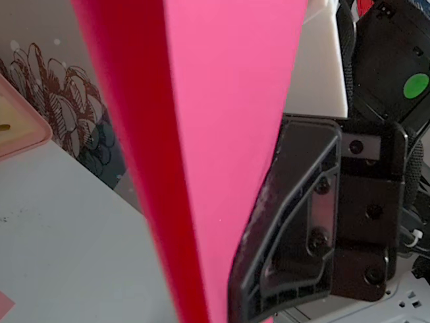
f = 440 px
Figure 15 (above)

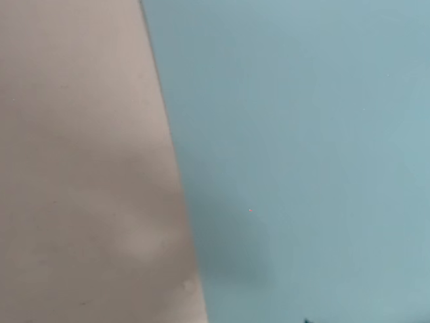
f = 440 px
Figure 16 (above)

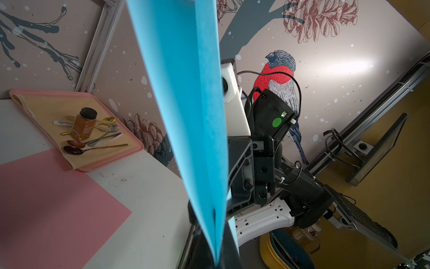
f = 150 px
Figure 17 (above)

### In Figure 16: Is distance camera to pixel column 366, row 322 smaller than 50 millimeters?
No

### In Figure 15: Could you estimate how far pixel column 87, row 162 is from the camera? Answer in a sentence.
The distance from the camera to pixel column 87, row 162 is 827 millimeters.

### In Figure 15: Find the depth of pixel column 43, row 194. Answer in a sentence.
Pixel column 43, row 194 lies at roughly 665 millimeters from the camera.

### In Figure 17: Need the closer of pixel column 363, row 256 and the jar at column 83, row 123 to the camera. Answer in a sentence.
Of pixel column 363, row 256 and the jar at column 83, row 123, nearest the camera position is the jar at column 83, row 123.

